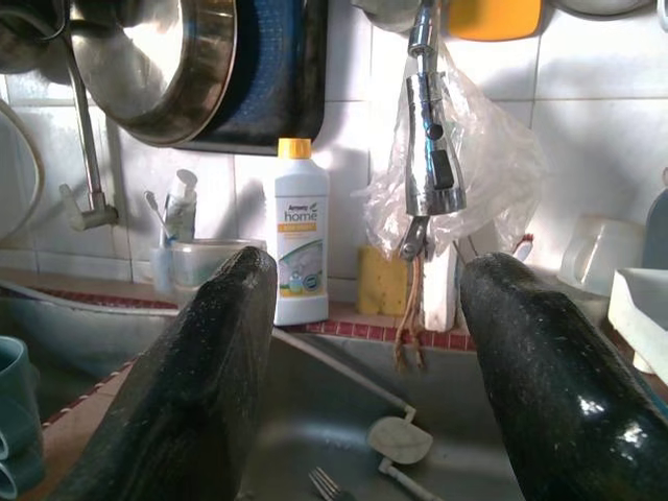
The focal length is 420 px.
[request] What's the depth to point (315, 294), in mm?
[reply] Its depth is about 529 mm.
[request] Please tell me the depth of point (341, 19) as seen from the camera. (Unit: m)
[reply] I'd estimate 0.530 m.
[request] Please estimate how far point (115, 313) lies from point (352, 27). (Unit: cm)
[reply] Looks like 50.6 cm.
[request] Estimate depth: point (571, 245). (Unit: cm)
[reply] 49.8 cm or so.
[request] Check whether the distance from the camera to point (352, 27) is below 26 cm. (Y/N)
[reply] N
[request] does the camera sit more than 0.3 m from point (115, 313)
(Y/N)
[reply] Y
